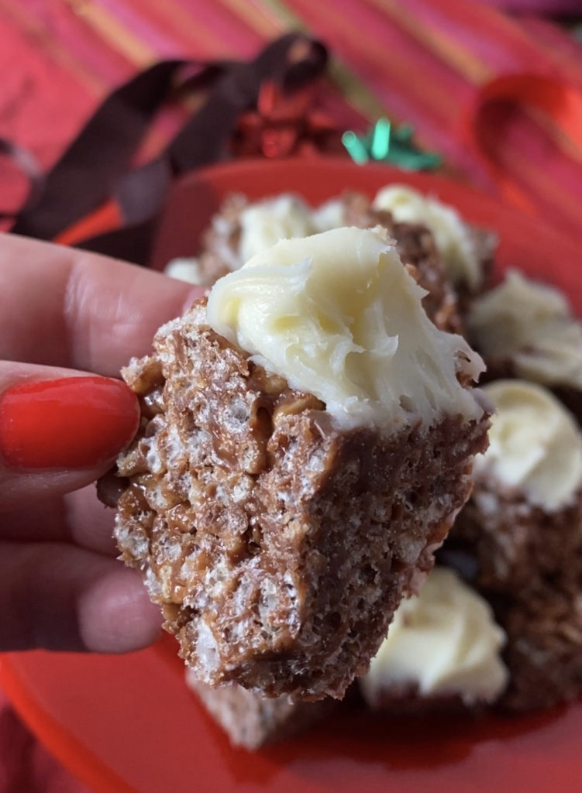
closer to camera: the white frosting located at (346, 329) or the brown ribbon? The white frosting.
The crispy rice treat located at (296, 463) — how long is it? 2.3 inches.
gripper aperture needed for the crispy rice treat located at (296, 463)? 1.6 inches.
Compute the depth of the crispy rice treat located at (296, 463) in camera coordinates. 5.8 inches.
